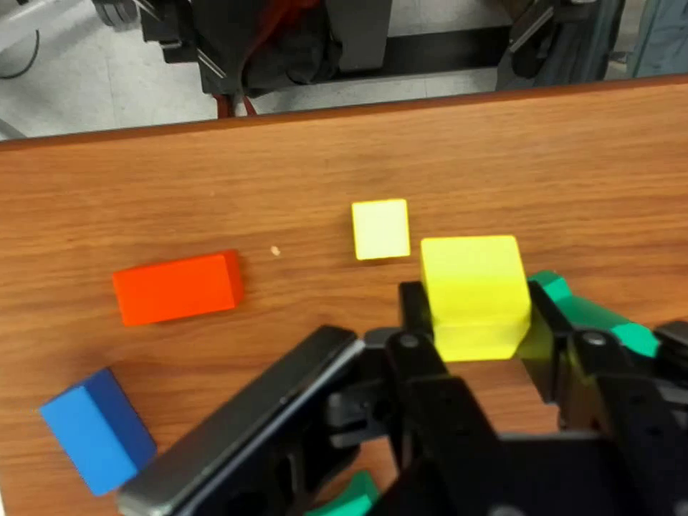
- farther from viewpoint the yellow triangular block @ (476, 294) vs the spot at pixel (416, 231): spot at pixel (416, 231)
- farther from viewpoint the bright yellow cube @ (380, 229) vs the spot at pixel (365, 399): bright yellow cube @ (380, 229)
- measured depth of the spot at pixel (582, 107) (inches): 11.7
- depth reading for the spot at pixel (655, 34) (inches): 28.1
